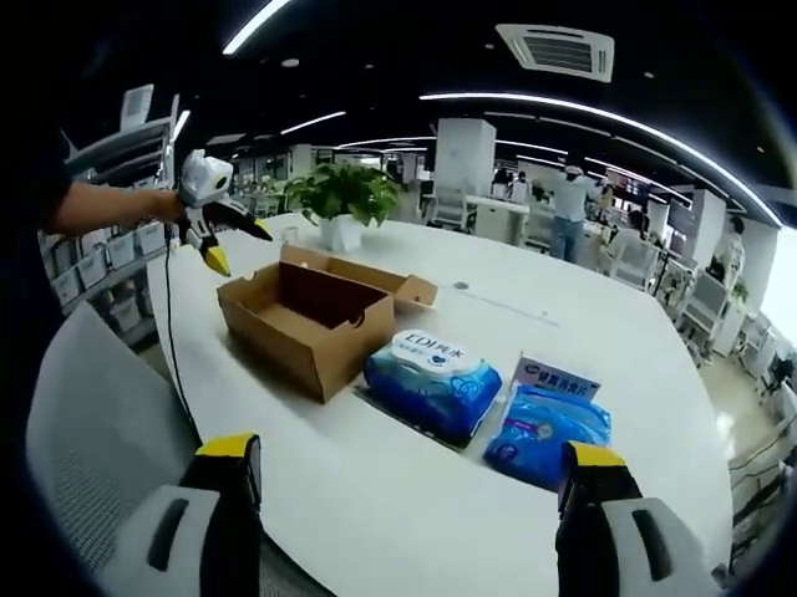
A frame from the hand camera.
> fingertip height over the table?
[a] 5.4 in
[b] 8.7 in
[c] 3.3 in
[a]
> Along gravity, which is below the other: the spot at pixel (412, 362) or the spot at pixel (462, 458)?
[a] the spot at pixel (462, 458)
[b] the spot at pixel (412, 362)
[a]
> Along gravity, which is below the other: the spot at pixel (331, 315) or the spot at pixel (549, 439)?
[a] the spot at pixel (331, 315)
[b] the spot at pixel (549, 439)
[a]
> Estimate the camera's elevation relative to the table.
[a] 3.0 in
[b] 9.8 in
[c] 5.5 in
[b]
